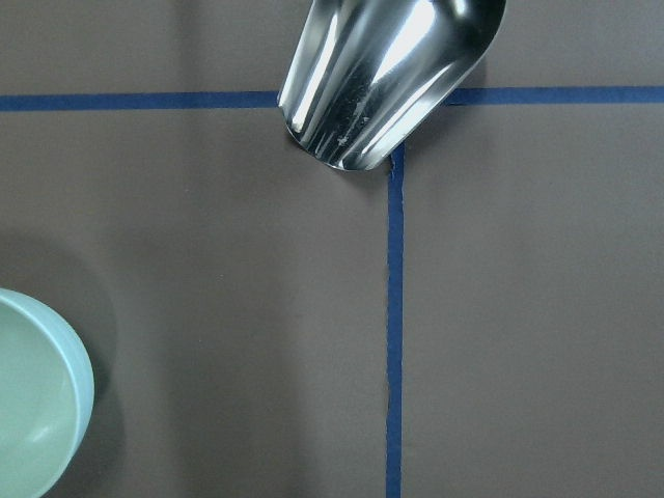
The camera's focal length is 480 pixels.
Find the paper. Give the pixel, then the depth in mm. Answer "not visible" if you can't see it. not visible
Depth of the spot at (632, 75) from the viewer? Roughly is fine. The depth is 287mm.
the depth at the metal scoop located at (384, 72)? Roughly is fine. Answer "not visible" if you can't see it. Maybe 271mm.
